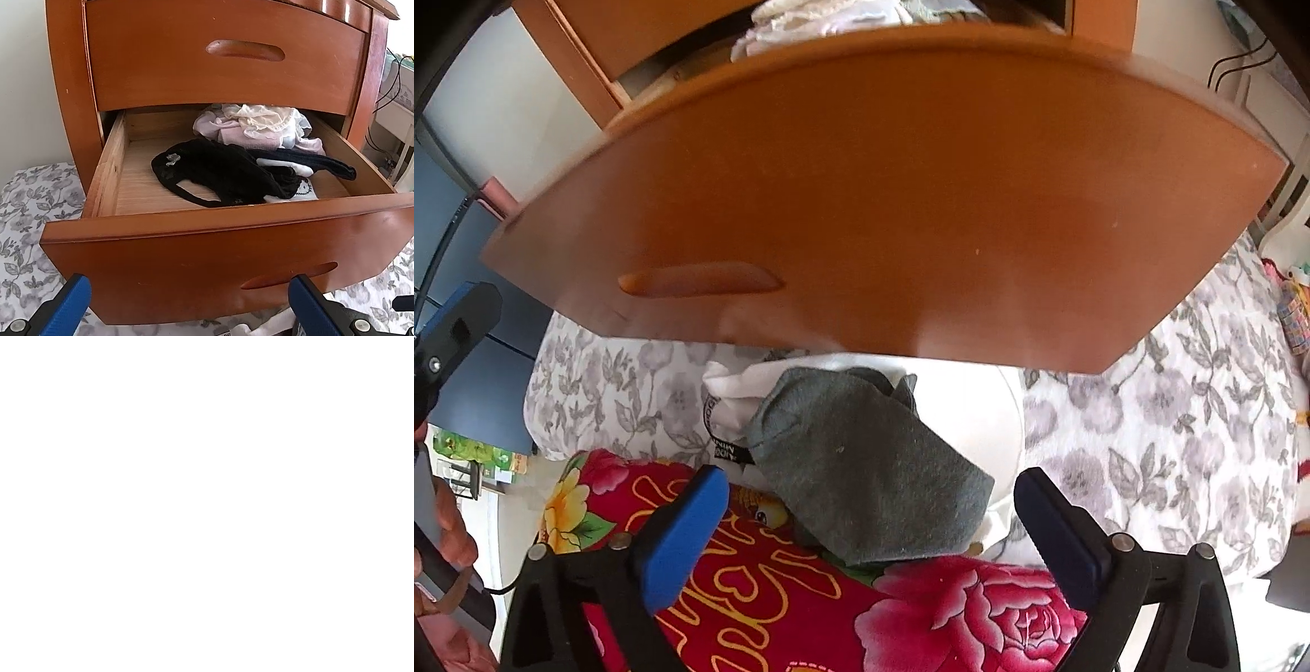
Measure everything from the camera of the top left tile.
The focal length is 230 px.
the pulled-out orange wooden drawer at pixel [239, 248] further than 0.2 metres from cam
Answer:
no
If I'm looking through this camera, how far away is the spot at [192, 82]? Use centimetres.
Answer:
I'd estimate 27.5 centimetres.
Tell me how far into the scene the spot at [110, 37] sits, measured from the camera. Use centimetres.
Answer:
The spot at [110, 37] sits about 22.4 centimetres away.
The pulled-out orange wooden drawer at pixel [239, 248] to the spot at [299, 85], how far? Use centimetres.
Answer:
Roughly 25.4 centimetres in a straight line.
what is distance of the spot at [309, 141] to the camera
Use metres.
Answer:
Roughly 0.344 metres from the viewpoint.
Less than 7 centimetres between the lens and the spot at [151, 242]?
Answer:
no
